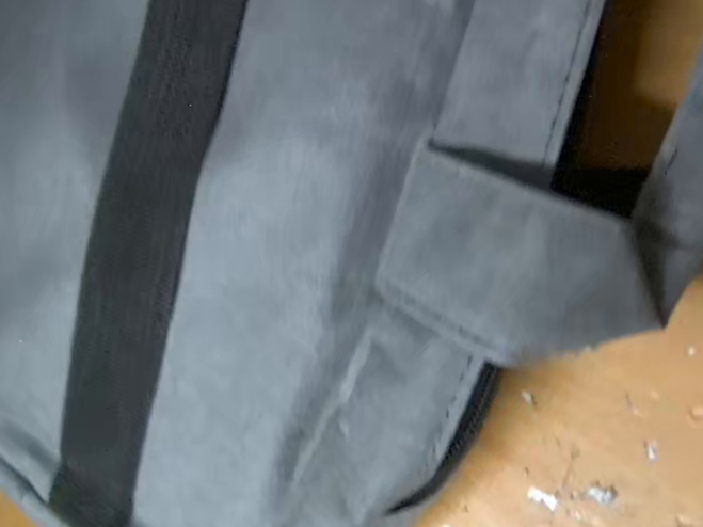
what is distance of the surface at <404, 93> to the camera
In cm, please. Looks like 17.0 centimetres.
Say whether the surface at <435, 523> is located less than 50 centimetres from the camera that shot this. yes
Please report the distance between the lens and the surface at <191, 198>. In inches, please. Its depth is about 8.0 inches.
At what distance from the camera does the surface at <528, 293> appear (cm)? The depth is 15.4 centimetres.
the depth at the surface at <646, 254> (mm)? About 151 millimetres from the camera.
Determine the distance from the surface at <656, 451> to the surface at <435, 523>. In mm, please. I'd say 69 millimetres.
